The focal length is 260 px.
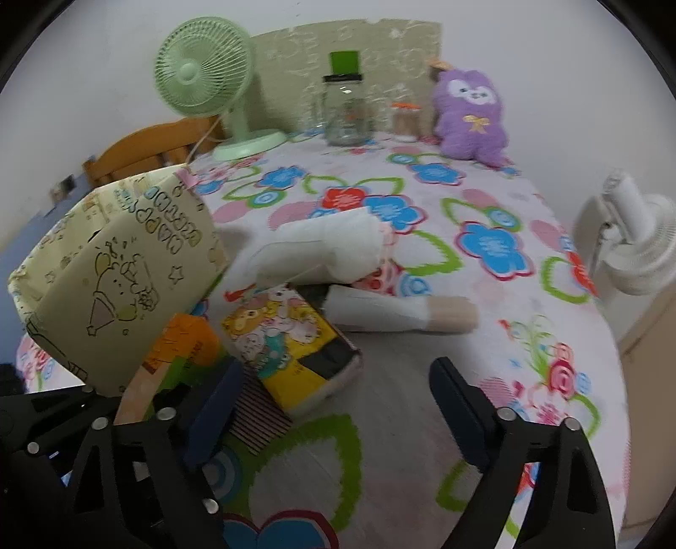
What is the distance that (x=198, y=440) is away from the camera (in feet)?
0.20

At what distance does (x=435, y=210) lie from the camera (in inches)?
9.94

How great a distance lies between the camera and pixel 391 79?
40.5cm

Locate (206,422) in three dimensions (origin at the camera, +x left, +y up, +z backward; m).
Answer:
(0.042, -0.043, -0.069)

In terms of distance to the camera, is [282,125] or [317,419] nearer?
[317,419]

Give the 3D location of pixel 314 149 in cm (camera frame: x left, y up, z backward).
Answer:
(3.8, 25.2, -42.2)

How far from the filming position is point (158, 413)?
0.204 feet

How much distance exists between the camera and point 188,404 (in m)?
0.07

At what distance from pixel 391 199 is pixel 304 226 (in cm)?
12.5

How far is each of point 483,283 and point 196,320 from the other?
19.2 cm

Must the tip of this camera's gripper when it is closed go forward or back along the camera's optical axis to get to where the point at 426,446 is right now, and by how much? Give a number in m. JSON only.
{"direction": "back", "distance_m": 0.021}

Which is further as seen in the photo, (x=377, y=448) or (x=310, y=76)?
(x=310, y=76)

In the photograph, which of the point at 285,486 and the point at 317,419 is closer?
the point at 285,486

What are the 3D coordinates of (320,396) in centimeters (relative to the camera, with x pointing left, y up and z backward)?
(0.7, -5.2, -11.8)

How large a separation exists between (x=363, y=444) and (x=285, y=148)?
496 mm

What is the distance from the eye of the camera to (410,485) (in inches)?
3.77

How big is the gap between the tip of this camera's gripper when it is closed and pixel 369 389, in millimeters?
26

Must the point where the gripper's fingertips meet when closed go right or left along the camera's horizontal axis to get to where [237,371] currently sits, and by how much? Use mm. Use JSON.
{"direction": "left", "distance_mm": 41}

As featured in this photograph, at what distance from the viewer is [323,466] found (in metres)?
0.11

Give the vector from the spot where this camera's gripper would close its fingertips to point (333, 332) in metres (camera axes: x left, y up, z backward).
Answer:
(0.002, 0.014, -0.004)

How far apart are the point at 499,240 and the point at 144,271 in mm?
290

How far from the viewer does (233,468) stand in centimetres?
10.6

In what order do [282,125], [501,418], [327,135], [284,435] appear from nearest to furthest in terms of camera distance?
[501,418]
[284,435]
[327,135]
[282,125]

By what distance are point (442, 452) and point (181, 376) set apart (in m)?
0.13

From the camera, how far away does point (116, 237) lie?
0.10m

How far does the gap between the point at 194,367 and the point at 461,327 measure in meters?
0.15

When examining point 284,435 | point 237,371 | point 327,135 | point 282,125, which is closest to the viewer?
point 237,371
